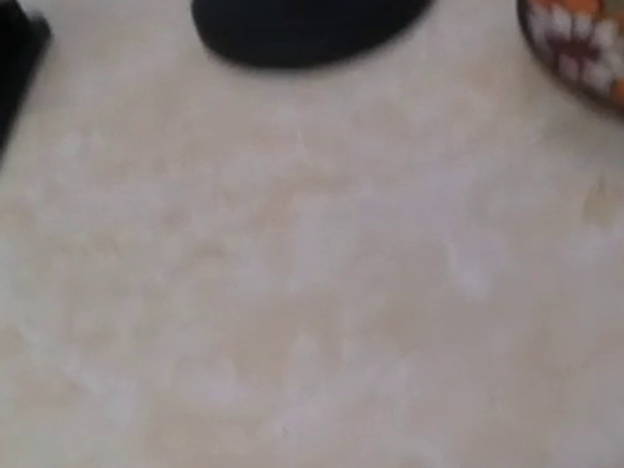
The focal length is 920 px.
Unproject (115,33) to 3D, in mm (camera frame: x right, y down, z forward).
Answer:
(-95, -96, 437)

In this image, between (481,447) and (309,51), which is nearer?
(481,447)

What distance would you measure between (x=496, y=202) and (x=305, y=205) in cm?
6.9

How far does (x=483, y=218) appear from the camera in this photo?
31.2 cm

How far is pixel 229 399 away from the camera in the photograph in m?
0.287

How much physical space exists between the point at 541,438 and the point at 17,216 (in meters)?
0.225

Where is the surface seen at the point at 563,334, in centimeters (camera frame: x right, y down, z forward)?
(7.7, 3.1, 27.5)

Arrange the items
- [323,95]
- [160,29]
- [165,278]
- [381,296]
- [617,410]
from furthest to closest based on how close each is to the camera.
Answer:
1. [160,29]
2. [323,95]
3. [165,278]
4. [381,296]
5. [617,410]

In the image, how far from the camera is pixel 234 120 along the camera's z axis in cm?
37.4

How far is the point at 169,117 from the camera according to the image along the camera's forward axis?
38.5 cm

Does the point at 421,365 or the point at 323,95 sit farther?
the point at 323,95

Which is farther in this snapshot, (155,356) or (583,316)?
(155,356)

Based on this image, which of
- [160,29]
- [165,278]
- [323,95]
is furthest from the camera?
[160,29]

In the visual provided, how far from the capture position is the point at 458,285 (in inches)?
11.66

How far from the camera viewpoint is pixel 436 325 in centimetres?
28.8

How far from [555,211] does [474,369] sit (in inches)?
2.67

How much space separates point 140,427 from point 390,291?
0.301 feet

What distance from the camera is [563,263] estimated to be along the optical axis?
29.3cm

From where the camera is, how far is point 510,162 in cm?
32.7

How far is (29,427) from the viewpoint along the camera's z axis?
29.7 centimetres

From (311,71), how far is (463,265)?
4.89 inches

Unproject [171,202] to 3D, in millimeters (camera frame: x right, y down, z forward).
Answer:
(-53, -12, 351)

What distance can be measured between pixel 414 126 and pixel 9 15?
21.2cm
